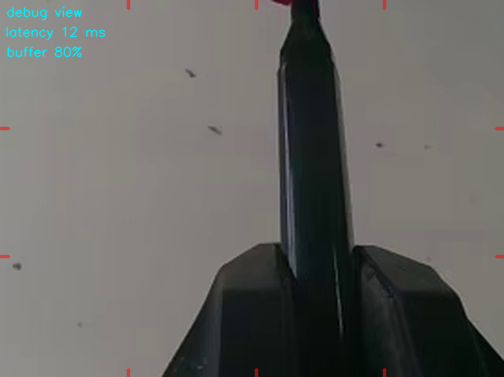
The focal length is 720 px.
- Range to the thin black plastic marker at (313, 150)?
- ~3.8 in
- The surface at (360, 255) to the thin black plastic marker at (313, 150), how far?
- ~0.7 in
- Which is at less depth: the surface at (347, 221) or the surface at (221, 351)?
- the surface at (221, 351)
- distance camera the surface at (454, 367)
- ~2.6 in
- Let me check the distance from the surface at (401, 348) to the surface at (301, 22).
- ~2.3 in
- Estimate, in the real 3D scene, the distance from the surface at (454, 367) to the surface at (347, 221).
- ~1.2 in
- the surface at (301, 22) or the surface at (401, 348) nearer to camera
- the surface at (401, 348)
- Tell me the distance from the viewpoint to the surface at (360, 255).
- ~3.4 in
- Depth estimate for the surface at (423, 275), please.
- ~3.0 in
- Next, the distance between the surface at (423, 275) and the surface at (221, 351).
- ~1.0 in
